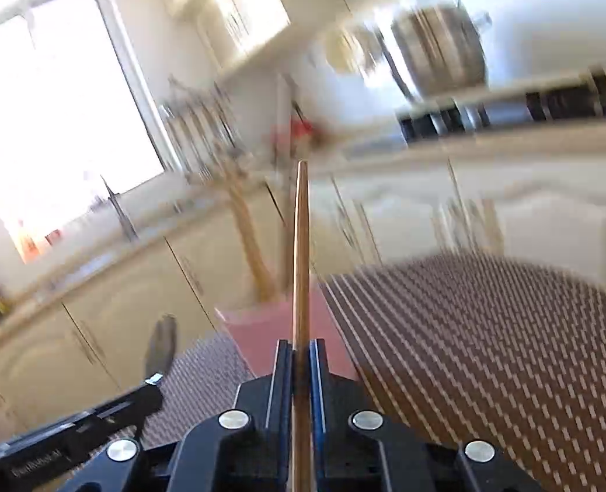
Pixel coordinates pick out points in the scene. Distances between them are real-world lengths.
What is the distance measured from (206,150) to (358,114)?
0.79 meters

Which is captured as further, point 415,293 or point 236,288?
point 236,288

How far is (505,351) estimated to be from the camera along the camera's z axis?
0.785 ft

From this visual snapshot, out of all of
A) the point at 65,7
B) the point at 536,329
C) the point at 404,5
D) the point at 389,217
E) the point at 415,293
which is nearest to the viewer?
the point at 536,329

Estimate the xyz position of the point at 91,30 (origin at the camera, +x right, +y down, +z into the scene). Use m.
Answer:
(-1.167, -1.219, 1.483)

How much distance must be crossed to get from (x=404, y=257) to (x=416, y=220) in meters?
0.14

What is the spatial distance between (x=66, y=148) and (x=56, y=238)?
0.46m

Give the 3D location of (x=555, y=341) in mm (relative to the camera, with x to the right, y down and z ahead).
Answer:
(194, 71, 220)

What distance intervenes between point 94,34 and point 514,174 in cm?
208.2

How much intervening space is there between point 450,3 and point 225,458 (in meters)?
1.08

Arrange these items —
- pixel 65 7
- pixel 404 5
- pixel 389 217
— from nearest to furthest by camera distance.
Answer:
pixel 389 217 < pixel 404 5 < pixel 65 7

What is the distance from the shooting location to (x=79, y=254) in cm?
148.0

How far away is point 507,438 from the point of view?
0.17 metres

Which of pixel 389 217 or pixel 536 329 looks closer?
pixel 536 329

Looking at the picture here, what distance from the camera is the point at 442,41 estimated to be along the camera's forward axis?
746 millimetres

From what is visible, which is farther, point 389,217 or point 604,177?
point 389,217

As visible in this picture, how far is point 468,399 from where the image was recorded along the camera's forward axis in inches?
8.52

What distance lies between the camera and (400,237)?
897 mm

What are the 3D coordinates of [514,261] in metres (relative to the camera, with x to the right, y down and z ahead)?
(0.230, 0.015, 0.344)

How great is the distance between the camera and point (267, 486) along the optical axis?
0.208 ft

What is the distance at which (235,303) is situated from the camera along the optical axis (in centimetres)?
131.3

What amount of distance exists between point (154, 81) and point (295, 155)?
0.84m

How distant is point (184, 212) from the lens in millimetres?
1547
